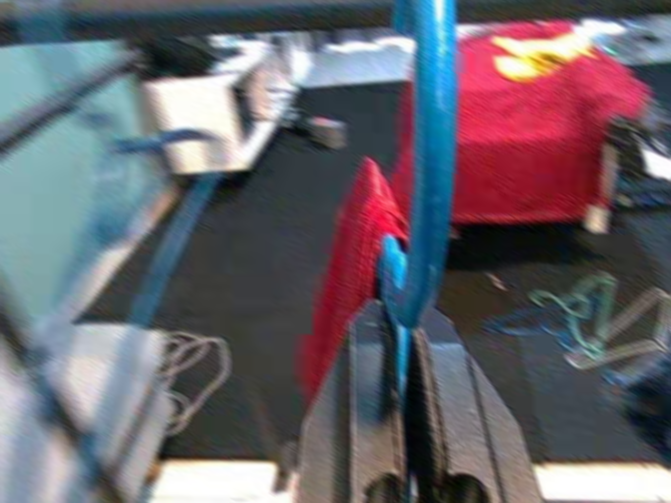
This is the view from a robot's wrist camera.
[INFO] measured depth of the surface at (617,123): 1266mm.
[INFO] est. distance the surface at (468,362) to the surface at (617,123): 1416mm.
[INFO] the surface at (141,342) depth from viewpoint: 975mm.
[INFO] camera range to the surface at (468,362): 82mm.
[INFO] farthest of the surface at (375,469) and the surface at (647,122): The surface at (647,122).
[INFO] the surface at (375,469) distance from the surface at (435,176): 38mm.
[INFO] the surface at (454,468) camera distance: 67mm.
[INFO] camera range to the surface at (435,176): 60mm.
